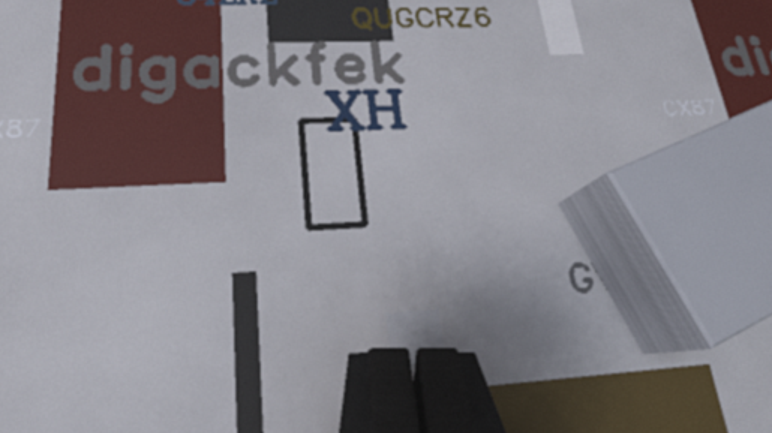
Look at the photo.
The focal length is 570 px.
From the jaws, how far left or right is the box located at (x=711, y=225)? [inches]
3.1 in right

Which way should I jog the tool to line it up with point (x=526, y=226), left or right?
right

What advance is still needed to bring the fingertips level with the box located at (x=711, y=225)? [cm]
5.2 cm

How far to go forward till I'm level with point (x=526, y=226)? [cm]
7.1 cm

